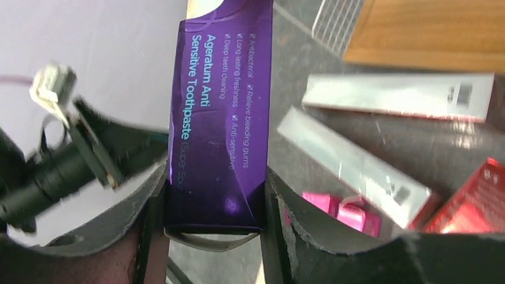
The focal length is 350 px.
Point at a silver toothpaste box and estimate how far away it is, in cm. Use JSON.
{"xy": [408, 202], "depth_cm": 30.1}
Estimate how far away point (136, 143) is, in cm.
36.3
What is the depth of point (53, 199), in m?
0.376
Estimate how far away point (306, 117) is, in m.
0.417
